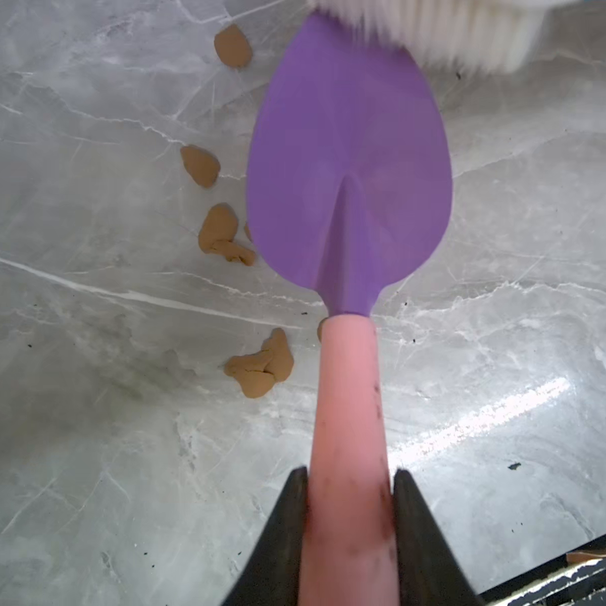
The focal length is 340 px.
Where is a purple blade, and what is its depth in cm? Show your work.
Pixel: (348, 188)
Edges: (253, 132), (448, 218)
Apparent size = √((448 − 253)² + (218 − 132)²) = 213 px
Real size ≈ 7.2 cm
Depth = focal length × real size / apparent size = 340 × 7.2 / 213 = 11.5 cm
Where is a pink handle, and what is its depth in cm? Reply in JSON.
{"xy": [348, 562], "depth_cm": 6.6}
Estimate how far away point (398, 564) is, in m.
0.065
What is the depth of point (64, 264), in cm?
23.3
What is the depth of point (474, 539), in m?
0.226
